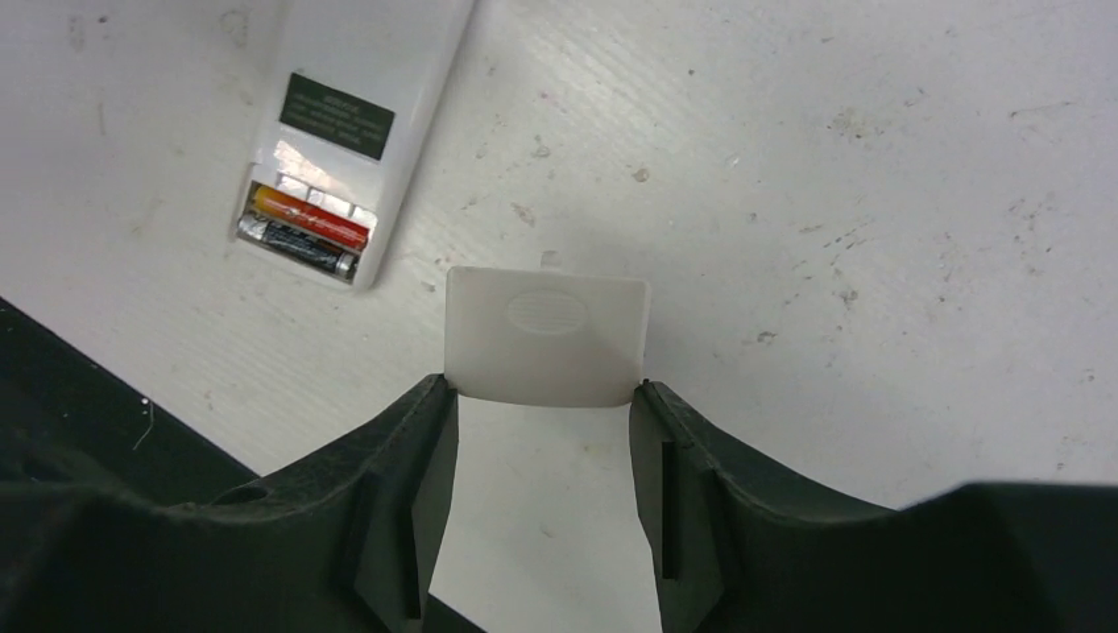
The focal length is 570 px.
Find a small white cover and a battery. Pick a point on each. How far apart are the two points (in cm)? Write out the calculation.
Small white cover: pixel (545, 329), depth ≈ 14.0 cm
Battery: pixel (309, 249), depth ≈ 20.5 cm
Offset across the image ≈ 9.0 cm
Depth offset = 20.5 - 14.0 = 6.5 cm
Straight-line distance = √(offset across the image² + depth offset²) = √(9.0² + 6.5²) = 11.1 cm
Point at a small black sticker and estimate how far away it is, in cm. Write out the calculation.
Position in the image: (331, 115)
Edge pixels: (286, 98), (387, 136)
Apparent size = √((387 - 286)² + (136 - 98)²) = 108 px
Real size ≈ 3.6 cm
Distance from the camera = focal length · real size / apparent size = 570 · 3.6 / 108 = 19.0 cm
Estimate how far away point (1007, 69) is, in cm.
19.5
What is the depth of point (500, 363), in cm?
14.4
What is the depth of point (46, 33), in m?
0.206
